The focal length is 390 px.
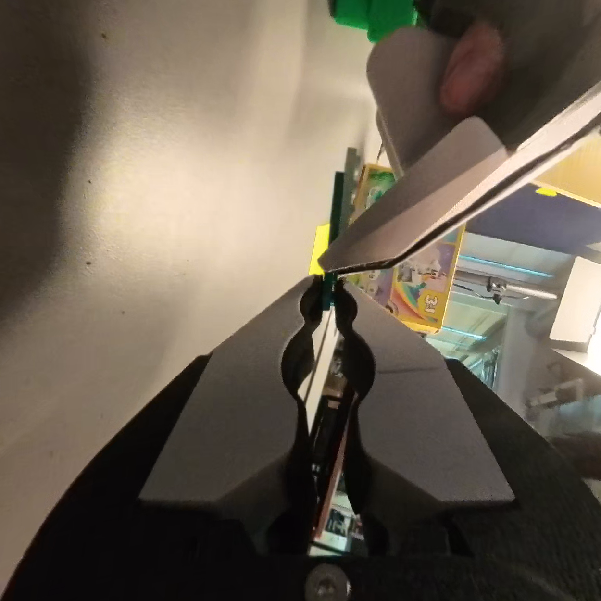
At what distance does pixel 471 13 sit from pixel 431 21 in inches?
0.57

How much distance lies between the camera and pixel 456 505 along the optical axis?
60mm

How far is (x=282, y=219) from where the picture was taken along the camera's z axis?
0.805 ft

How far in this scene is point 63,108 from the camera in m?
0.088

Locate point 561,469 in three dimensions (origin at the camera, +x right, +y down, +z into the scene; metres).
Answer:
(0.047, 0.030, 0.064)

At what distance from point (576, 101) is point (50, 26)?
0.114m

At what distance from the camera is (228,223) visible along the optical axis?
0.174m

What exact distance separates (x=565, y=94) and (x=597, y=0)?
29 millimetres

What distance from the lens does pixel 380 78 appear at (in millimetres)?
121

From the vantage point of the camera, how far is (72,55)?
3.43 inches

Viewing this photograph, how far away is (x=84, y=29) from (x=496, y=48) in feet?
0.320

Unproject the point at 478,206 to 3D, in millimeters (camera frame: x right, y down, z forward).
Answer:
(67, -35, 142)

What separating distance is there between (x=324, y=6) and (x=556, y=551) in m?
0.266

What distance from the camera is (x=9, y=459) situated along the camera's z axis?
0.094 meters

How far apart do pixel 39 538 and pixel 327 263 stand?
99mm

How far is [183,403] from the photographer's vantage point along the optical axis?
0.278 feet

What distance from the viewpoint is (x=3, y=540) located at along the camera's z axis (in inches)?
3.80

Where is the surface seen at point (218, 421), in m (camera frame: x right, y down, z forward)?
(-0.016, 0.025, 0.080)
